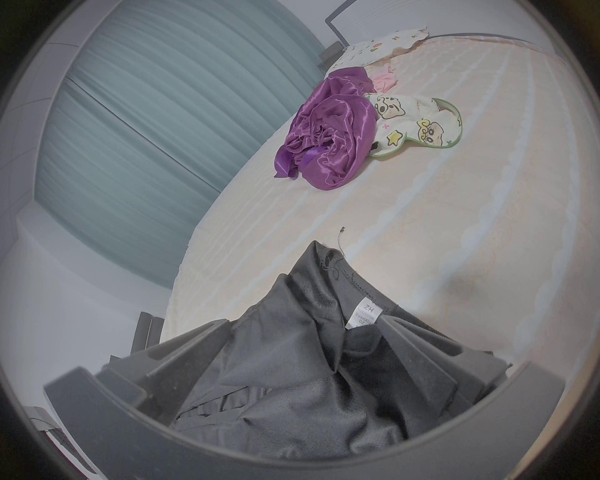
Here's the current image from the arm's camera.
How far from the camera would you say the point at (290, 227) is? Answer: Maybe 26.4 cm.
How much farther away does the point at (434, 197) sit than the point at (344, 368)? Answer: It's 3.0 cm deeper.
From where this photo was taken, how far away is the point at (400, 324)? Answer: It's about 7.1 cm away.
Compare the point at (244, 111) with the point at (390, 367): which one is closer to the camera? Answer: The point at (390, 367) is closer to the camera.
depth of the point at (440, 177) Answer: Roughly 12.9 cm from the viewpoint.
